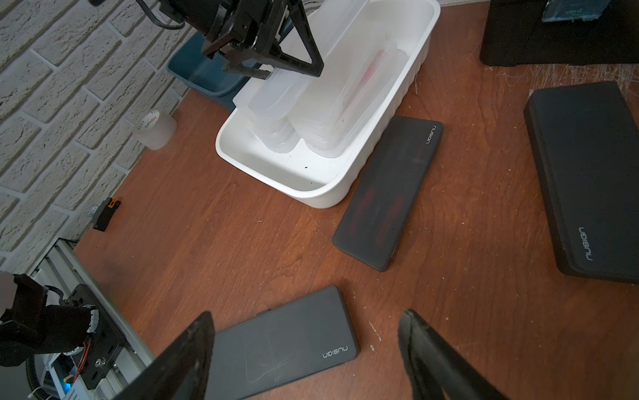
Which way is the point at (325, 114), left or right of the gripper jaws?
right

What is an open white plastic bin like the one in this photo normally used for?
Holding or storing items

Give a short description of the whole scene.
Several dark, flat rectangular cases lie on a reddish-brown surface beside a white bin holding translucent containers. A black robotic gripper reaches over the bin, and a pale brick-patterned wall is on the left. Two dark gripper fingers show at the bottom edge.

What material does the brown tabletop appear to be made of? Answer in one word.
Wood

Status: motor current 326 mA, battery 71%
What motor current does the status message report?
326 mA

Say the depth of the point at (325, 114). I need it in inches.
11.8 in

